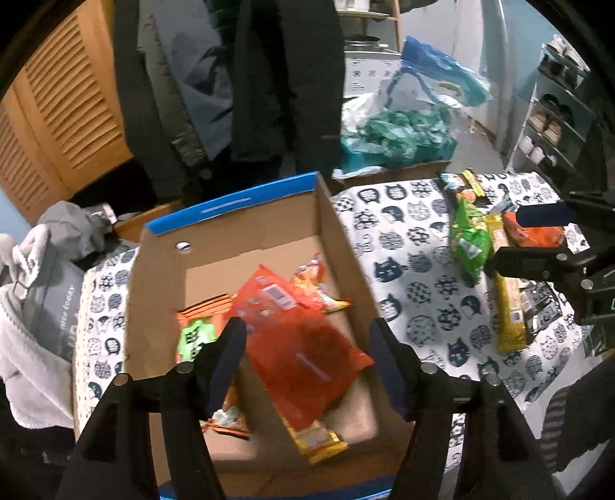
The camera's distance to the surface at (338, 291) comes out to 28.3 centimeters.
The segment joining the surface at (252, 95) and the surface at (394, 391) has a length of 57.3 centimeters.
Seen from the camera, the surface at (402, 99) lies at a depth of 46.9 centimeters.
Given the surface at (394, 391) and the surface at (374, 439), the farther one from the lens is the surface at (374, 439).
